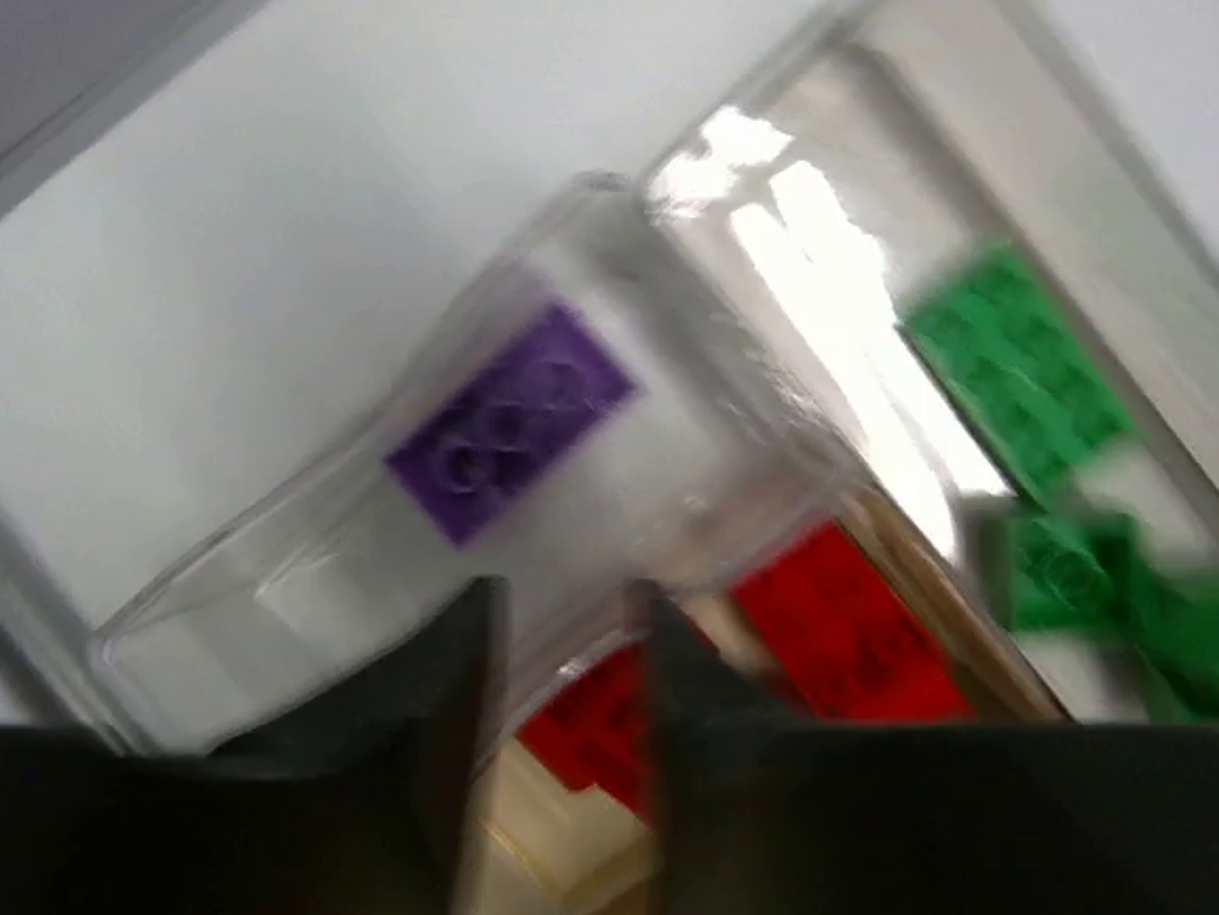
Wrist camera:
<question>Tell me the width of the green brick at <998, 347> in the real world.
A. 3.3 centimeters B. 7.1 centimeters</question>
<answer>A</answer>
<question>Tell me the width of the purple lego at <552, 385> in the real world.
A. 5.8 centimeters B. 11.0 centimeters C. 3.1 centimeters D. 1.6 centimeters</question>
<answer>C</answer>
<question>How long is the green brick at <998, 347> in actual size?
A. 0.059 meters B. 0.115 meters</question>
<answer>A</answer>
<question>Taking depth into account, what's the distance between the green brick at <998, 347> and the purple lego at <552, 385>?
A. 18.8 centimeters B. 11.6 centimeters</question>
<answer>B</answer>
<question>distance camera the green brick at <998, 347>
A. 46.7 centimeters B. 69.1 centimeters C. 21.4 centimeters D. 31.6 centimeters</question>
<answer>C</answer>
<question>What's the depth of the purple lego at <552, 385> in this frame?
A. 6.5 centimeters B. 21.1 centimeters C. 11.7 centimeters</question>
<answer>B</answer>
